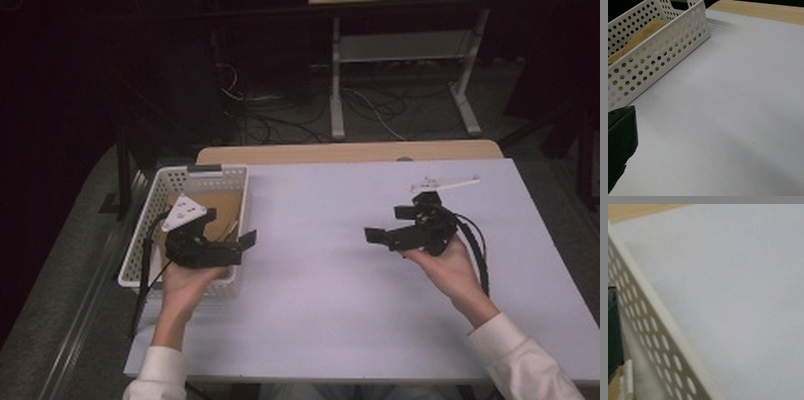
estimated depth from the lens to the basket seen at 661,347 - 20.3 cm.
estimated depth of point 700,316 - 29.5 cm.
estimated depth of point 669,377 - 20.9 cm.
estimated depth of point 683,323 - 29.1 cm.
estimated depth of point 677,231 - 38.1 cm.
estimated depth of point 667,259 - 34.8 cm.
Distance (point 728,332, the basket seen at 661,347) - 9.1 cm.
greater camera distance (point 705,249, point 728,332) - Point 705,249.
